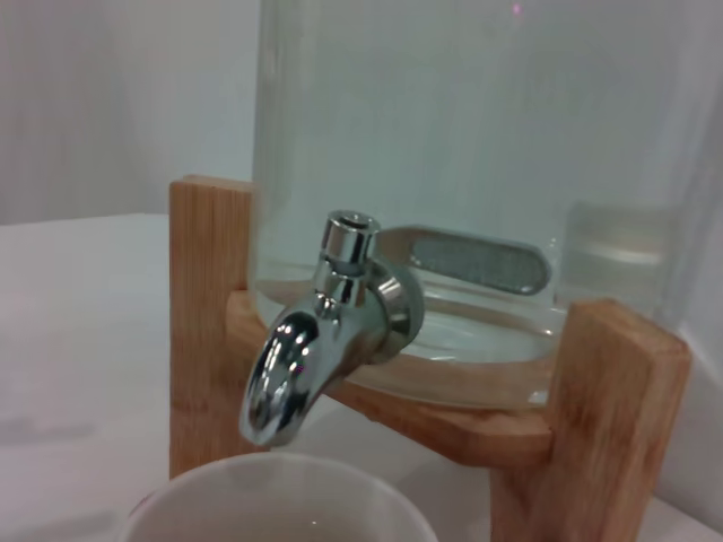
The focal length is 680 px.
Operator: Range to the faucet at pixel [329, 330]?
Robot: Approx. 6.8 in.
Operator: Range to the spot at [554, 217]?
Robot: Approx. 7.7 in.
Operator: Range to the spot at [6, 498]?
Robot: Approx. 11.7 in.
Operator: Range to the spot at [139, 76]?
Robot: Approx. 26.6 in.
